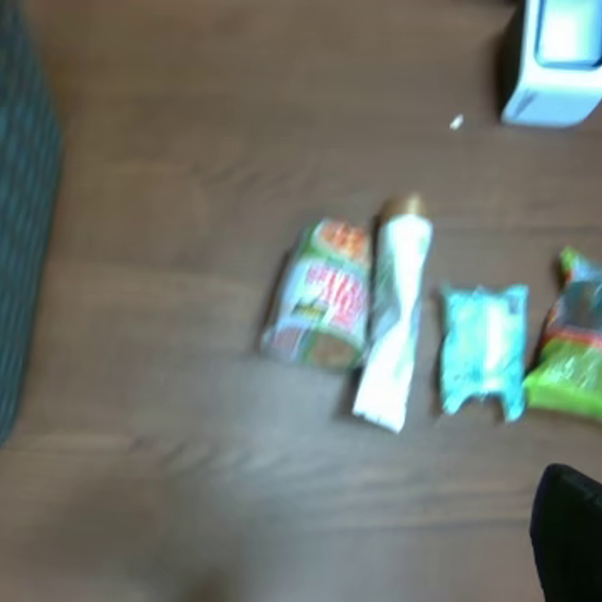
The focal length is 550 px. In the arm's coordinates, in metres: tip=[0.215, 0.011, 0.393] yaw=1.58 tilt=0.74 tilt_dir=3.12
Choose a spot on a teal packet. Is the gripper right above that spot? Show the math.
Teal packet: pixel (482, 358)
Spot straight below the gripper: (223, 467)
Gap right in the image ≈ 0.230 m
Gap up in the image ≈ 0.096 m
Image right, in the arm's axes = (cos(yaw), sin(yaw)) = (cos(1.58), sin(1.58)) = (-0.009, 1.000)
Image up, in the arm's axes = (-sin(yaw), cos(yaw)) = (-1.000, -0.009)
Move = gap right × image right + gap up × image up = 0.230 × (-0.009, 1.000) + 0.096 × (-1.000, -0.009) = (-0.098, 0.229) m
Target = tip + move = (0.215, 0.011) + (-0.098, 0.229) = (0.117, 0.240) m
Distance to move = √((-0.098)² + 0.229²) = 0.249 m
Lined up (within 0.02 m)? 0.249 ≥ 0.02, so no
